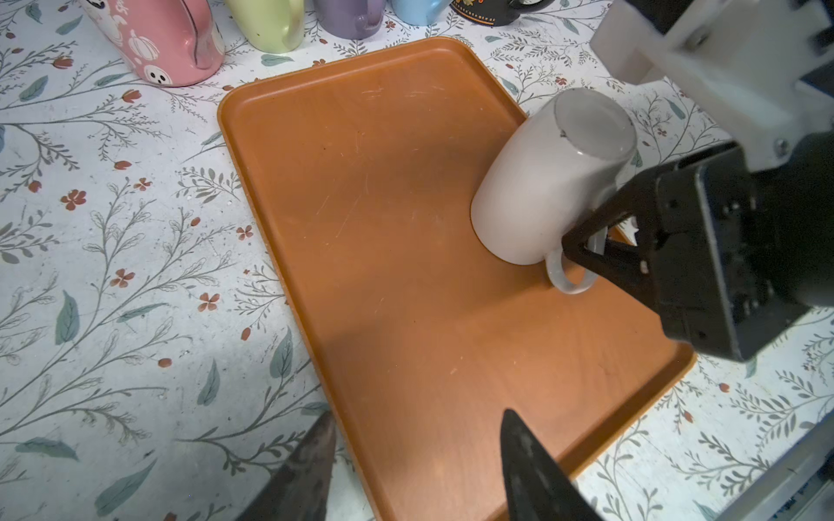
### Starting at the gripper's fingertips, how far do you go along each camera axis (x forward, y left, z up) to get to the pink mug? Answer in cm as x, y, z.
(14.7, 20.2, 22.1)

